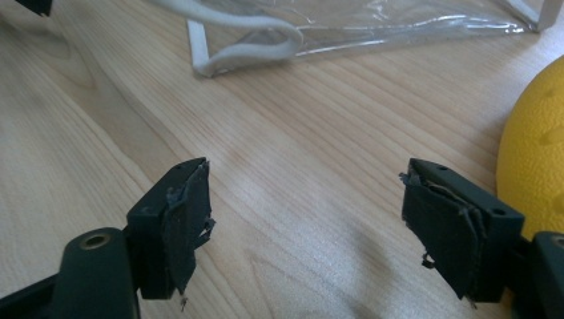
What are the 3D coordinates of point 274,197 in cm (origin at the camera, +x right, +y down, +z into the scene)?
(-0.3, 1.8, 13.4)

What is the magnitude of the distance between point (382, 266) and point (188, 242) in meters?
0.080

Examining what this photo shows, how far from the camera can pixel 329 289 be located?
0.112 metres

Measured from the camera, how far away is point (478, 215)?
67mm

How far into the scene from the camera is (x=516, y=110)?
5.14 inches

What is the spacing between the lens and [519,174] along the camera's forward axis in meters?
0.108

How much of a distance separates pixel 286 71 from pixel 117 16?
0.465ft

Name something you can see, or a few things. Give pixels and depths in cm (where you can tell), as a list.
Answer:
- bag [333,27]: 20.7 cm
- ring [532,148]

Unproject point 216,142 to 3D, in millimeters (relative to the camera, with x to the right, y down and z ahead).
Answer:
(-34, -9, 152)

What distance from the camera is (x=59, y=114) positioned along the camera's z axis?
0.163 m

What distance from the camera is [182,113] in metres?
0.163

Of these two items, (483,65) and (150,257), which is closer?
(150,257)

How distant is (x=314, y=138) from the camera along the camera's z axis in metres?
0.152

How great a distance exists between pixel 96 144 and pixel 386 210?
0.490ft

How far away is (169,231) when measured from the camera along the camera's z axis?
6.7 cm

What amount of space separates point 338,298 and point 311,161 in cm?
6.3

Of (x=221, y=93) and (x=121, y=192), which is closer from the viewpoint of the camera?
(x=121, y=192)

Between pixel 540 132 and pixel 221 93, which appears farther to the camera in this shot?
pixel 221 93
